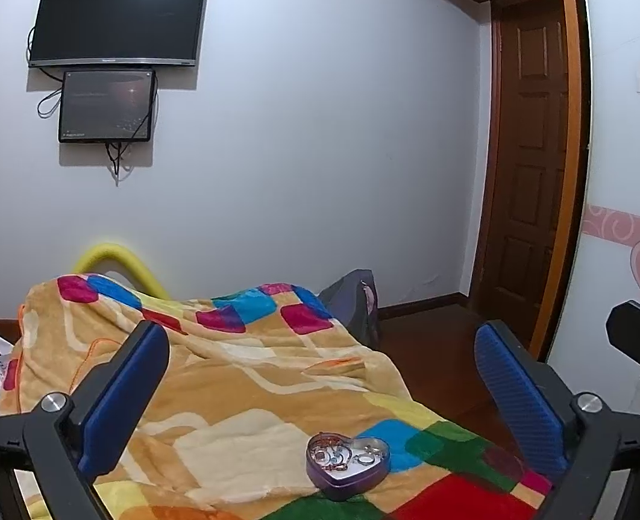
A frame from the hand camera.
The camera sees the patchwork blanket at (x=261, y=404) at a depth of 20.5 inches.
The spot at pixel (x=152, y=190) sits 55.4 inches from the camera.
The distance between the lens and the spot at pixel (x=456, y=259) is 90.3 inches.
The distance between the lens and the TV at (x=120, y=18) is 41.7 inches.
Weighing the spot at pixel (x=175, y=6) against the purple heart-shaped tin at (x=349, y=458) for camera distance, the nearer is the purple heart-shaped tin at (x=349, y=458).
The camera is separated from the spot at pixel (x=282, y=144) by 62.5 inches.
